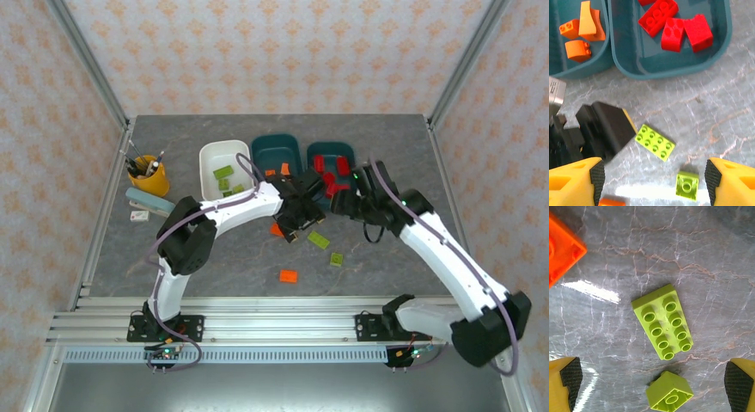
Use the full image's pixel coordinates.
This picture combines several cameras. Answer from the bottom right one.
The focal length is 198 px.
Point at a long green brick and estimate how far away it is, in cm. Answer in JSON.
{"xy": [662, 321], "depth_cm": 14.6}
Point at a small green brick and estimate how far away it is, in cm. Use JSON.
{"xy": [669, 392], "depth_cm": 17.5}
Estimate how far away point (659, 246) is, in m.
0.123
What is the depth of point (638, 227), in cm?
11.3
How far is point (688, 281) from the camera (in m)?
0.144
